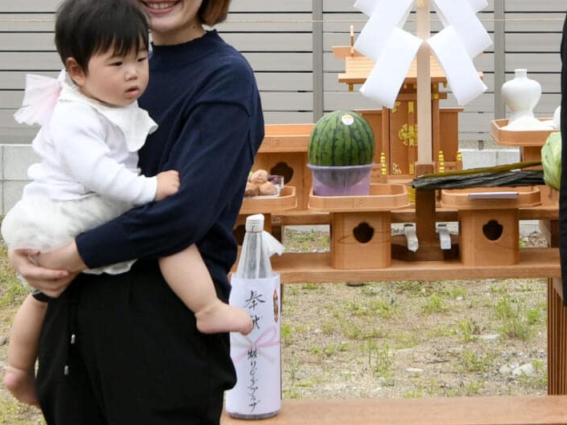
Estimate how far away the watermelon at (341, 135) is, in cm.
389.3
